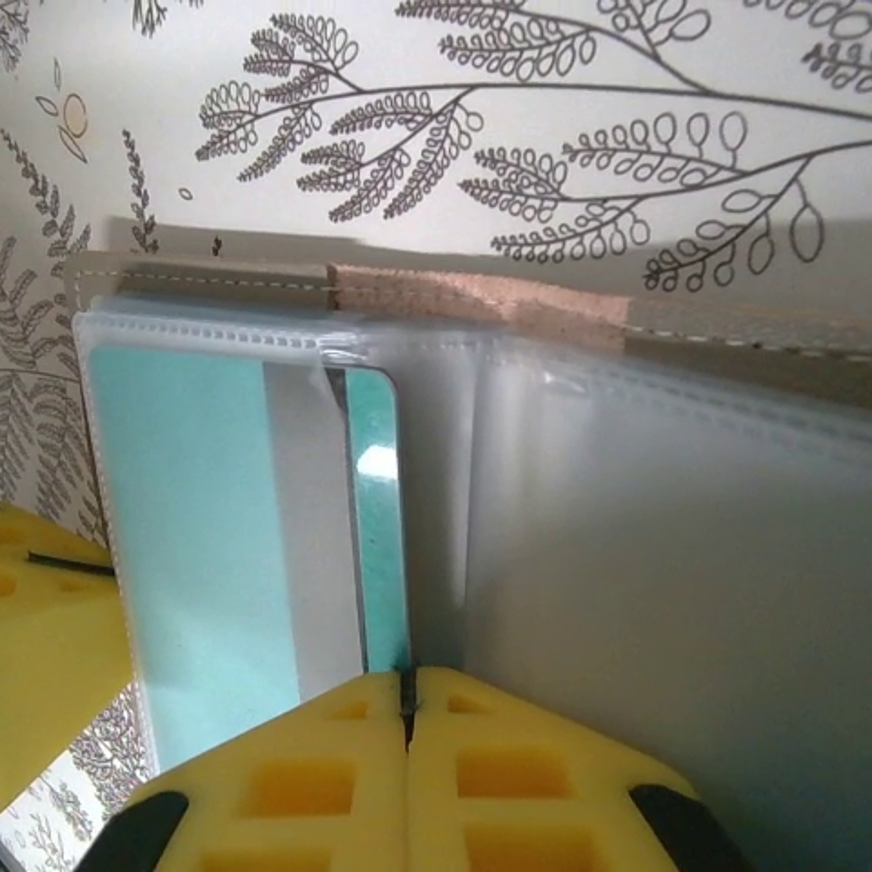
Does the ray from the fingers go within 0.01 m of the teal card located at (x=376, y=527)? no
